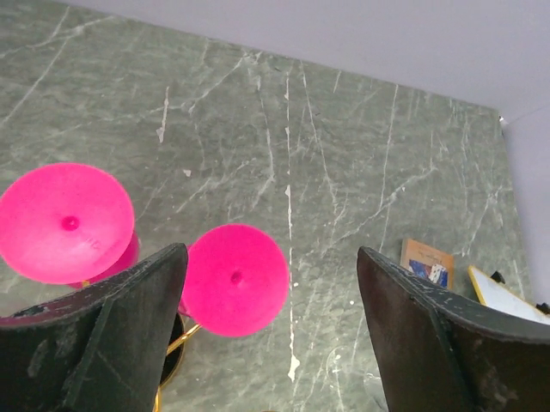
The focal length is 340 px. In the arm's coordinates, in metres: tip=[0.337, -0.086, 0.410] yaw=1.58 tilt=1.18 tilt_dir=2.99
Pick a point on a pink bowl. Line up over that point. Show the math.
Pink bowl: pixel (235, 287)
Going straight down, the gripper lands at: (231, 269)
Offset right in the image ≈ 0.004 m
Offset up in the image ≈ -0.012 m
Image right, in the arm's axes = (cos(yaw), sin(yaw)) = (cos(1.58), sin(1.58)) = (-0.009, 1.000)
Image up, in the arm's axes = (-sin(yaw), cos(yaw)) = (-1.000, -0.009)
Move = offset right × image right + offset up × image up = 0.004 × (-0.009, 1.000) + (-0.012) × (-1.000, -0.009) = (0.012, 0.004) m
Target = tip + move = (0.337, -0.086) + (0.012, 0.004) = (0.349, -0.082) m
Length of the move = √(0.012² + 0.004²) = 0.013 m
Already lined up (within 0.02 m)? 0.013 < 0.02, so yes
